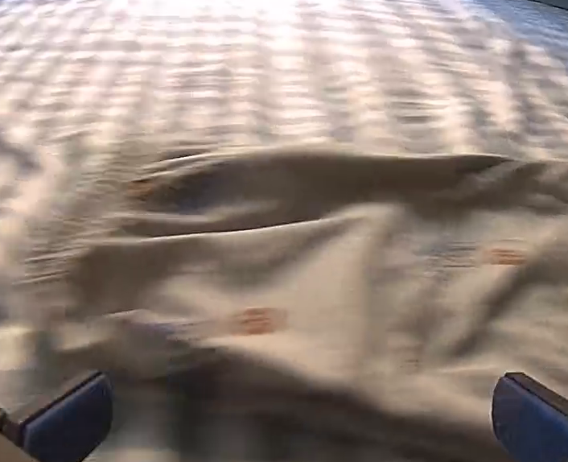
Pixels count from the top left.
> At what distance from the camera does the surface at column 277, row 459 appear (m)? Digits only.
0.19
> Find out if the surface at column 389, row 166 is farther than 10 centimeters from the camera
Yes
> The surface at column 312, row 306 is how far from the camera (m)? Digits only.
0.23
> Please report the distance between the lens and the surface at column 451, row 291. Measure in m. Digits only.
0.25
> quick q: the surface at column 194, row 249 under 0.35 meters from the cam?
Yes
